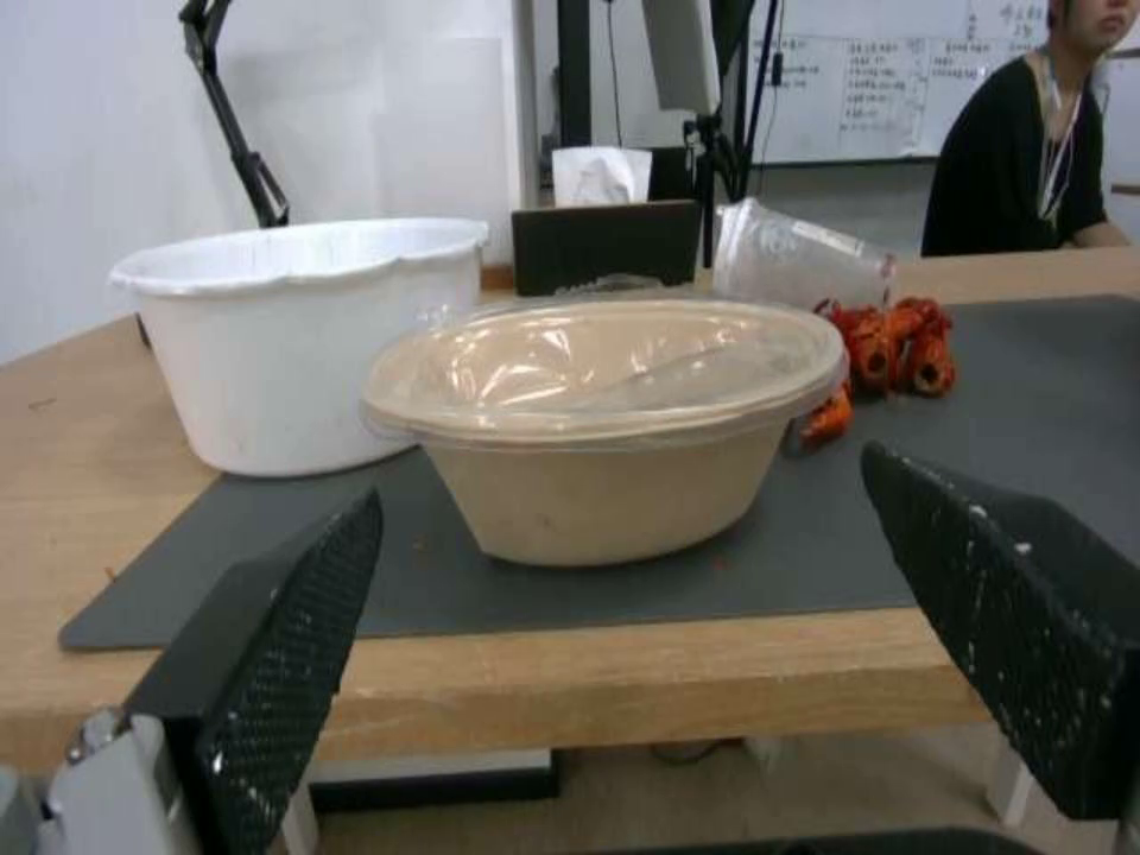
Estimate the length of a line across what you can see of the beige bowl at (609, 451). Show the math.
Actual size ≈ 12.9 cm
Edges: (600, 301), (617, 562)
Size in pixels = √((617 − 600)² + (562 − 301)²) = 262 px
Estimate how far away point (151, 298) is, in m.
0.29
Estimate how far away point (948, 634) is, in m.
0.09
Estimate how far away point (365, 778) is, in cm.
109.3
